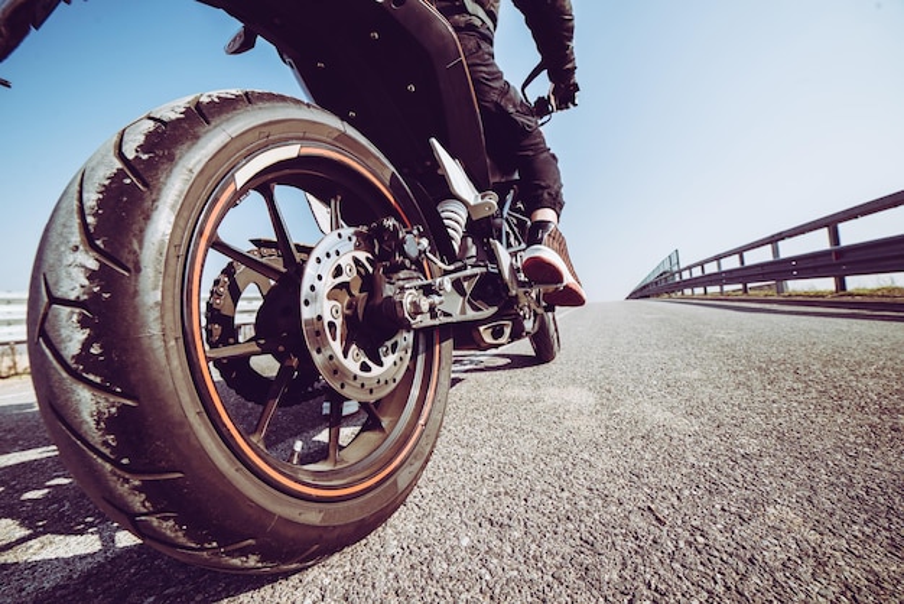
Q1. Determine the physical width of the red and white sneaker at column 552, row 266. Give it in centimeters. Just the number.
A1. 11.8

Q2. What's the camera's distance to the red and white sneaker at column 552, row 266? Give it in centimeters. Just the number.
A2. 116.1

